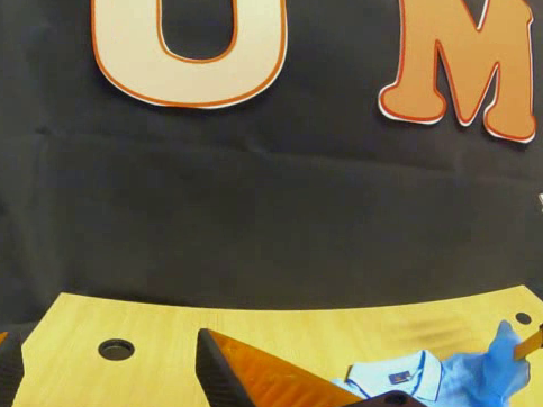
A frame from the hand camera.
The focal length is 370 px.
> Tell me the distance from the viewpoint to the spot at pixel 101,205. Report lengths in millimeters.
551mm from the camera.
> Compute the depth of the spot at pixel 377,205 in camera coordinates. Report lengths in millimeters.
Maybe 585mm.
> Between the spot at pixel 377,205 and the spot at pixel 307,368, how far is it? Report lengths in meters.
Around 0.302m.
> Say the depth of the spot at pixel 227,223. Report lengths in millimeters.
It's 579mm away.
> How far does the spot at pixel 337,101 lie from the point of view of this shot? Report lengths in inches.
It's 20.0in away.
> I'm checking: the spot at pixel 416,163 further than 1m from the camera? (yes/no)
no
